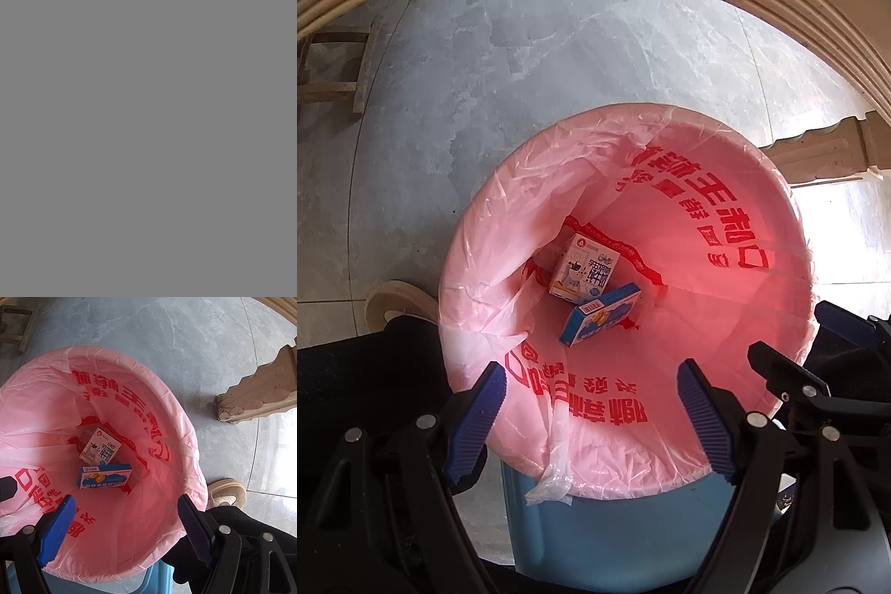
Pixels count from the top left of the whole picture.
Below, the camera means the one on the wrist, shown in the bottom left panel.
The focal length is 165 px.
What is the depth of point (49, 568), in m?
0.146
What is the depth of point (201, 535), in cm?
7.5
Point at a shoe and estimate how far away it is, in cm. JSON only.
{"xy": [227, 491], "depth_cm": 31.9}
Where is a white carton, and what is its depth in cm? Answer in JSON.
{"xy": [100, 447], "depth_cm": 35.5}
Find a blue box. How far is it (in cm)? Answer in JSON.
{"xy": [104, 475], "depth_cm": 34.0}
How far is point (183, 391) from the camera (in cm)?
37.9
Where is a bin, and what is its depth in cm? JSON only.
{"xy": [110, 545], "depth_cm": 18.5}
